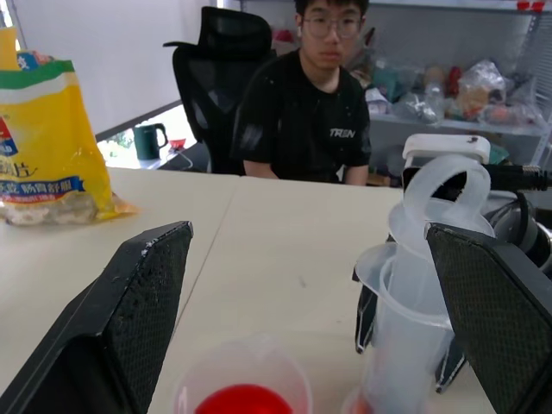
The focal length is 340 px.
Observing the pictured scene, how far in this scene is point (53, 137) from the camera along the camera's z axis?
46.3cm

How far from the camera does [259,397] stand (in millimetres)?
265

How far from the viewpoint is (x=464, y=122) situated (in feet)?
4.898

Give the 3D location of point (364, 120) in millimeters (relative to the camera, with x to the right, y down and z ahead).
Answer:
(282, -286, 1085)

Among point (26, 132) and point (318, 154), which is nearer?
point (26, 132)

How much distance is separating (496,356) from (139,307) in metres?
0.073

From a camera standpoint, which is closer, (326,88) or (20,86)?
(20,86)

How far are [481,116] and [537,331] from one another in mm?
1710

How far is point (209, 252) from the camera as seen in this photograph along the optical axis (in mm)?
512

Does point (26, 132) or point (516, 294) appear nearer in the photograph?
point (516, 294)

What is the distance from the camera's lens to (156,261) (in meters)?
0.075

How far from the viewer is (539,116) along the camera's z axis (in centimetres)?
143.3

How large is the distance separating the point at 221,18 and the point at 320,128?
516 millimetres

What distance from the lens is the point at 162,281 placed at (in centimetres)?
7.7

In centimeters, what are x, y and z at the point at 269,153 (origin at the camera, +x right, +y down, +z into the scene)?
(-1.9, -16.0, 98.1)

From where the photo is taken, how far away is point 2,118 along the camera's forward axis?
0.424 metres

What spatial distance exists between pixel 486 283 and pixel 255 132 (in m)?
0.916
